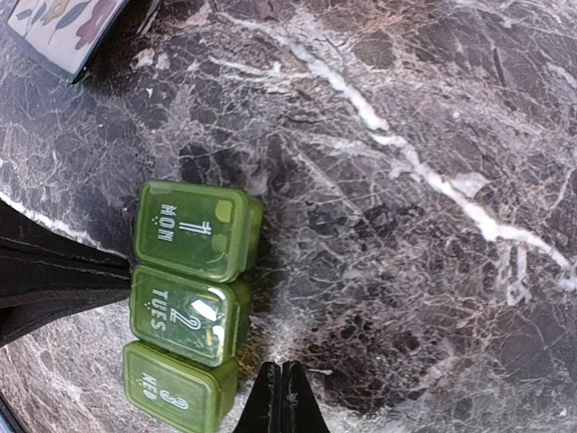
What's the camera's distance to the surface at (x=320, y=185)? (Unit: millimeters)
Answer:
106
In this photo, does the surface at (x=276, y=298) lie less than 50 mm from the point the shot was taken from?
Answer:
no
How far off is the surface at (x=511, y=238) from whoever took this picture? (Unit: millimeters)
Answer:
86
